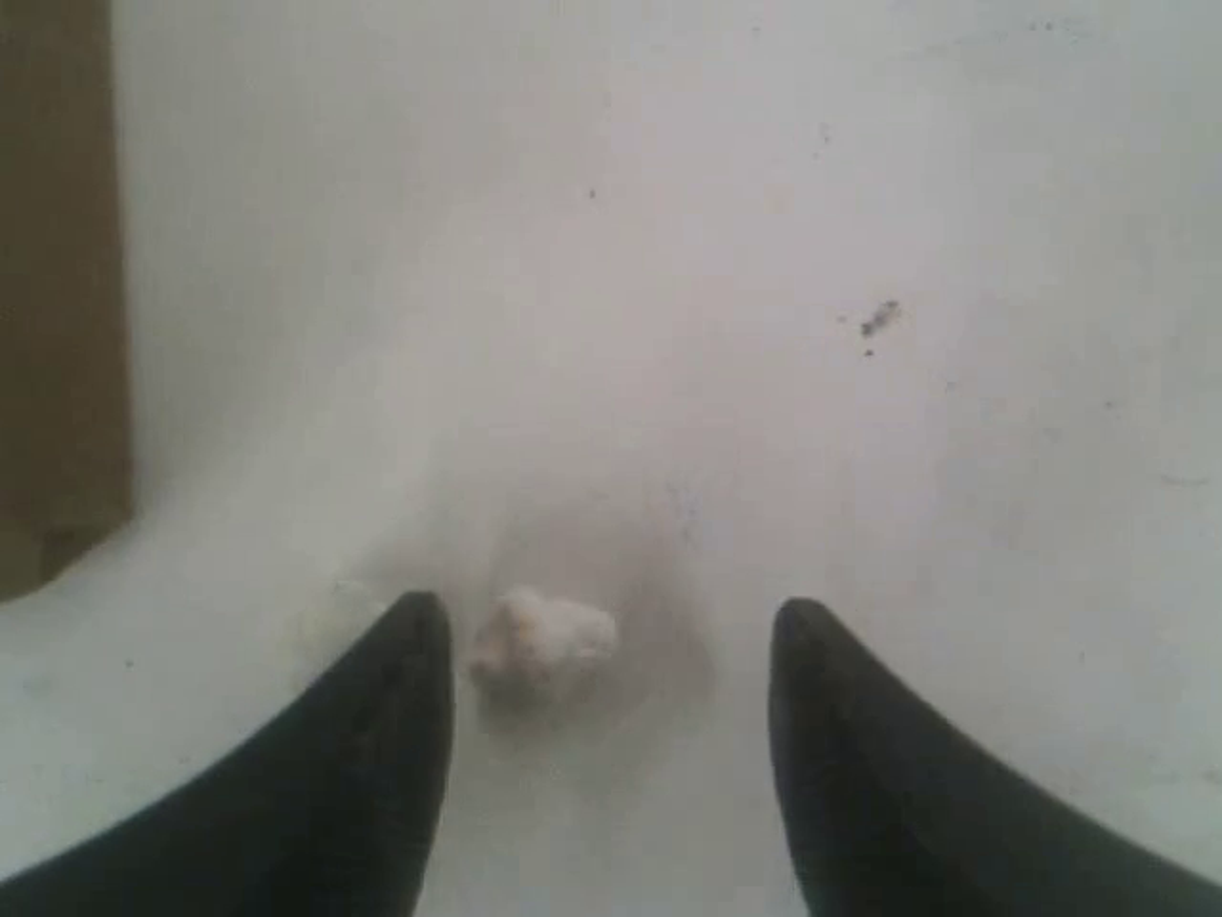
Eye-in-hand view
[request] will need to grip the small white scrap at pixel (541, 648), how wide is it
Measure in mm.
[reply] 19 millimeters
